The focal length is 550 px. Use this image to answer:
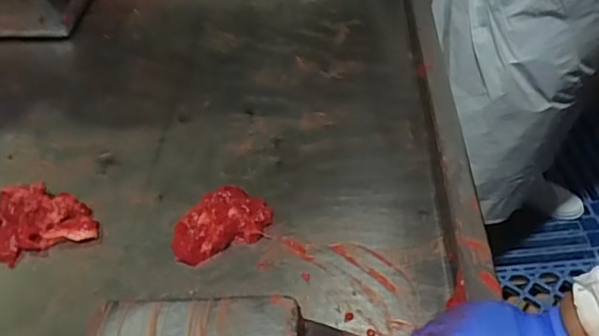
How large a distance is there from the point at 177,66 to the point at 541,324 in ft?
2.336

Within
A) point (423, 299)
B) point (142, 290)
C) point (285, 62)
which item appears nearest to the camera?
point (423, 299)

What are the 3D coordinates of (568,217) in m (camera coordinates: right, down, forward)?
(0.642, 0.119, 1.316)

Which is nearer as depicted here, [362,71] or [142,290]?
[142,290]

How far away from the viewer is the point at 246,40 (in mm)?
955

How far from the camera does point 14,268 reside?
705 millimetres

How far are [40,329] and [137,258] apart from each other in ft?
0.441

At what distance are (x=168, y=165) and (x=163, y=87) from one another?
0.567ft

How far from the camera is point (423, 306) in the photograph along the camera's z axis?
1.942 ft

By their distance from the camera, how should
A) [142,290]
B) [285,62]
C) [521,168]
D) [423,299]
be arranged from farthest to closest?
[521,168] → [285,62] → [142,290] → [423,299]

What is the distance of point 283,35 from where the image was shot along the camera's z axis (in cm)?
98.3

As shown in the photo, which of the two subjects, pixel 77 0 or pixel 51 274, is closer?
pixel 51 274

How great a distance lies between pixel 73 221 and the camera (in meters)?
0.725

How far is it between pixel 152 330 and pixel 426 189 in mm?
373

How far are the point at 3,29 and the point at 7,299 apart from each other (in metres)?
0.654

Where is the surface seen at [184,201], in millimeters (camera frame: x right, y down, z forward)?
(-157, 46, 753)

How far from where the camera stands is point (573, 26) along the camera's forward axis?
82.0 cm

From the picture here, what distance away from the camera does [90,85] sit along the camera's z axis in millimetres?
955

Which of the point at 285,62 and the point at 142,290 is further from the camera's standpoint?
the point at 285,62

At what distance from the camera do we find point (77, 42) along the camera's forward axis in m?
1.064

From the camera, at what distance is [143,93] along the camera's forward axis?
35.98 inches

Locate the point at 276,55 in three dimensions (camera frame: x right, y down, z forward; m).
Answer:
(-0.038, -0.188, 0.917)

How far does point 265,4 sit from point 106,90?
338 millimetres
